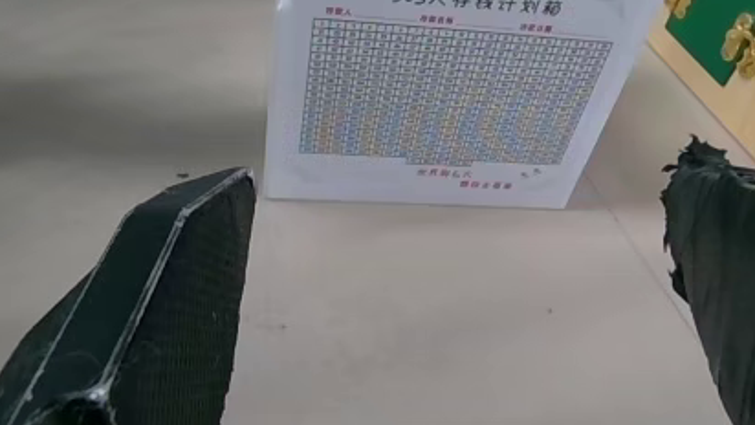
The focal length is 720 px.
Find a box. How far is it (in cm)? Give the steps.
Pixel: (448, 79)
Edges: (275, 19), (645, 38)
Apparent size = √((645 - 275)² + (38 - 19)²) = 370 px
Actual size ≈ 16.1 cm
Depth = focal length × actual size / apparent size = 720 × 16.1 / 370 = 31.3 cm
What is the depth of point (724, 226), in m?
0.086
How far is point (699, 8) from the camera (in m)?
0.470
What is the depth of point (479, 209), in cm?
37.5
